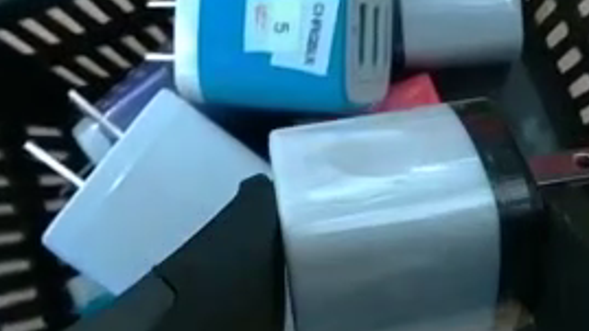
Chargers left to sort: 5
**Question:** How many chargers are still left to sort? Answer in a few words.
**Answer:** 5 chargers

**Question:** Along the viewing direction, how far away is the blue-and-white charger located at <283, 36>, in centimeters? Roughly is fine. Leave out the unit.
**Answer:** 13

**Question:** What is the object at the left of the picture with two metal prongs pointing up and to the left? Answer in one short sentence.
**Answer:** It is a white plug-in charger.

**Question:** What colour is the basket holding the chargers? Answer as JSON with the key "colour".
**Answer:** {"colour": "black"}

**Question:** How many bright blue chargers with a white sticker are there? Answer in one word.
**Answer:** One

